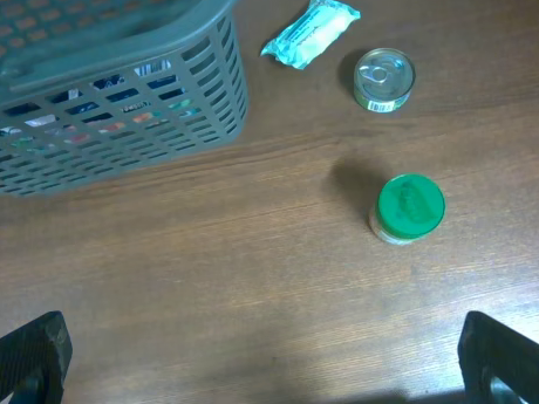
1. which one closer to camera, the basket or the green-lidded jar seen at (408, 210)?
The basket
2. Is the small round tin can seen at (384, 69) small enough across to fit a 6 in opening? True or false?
True
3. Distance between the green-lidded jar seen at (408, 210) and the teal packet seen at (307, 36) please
10.5 in
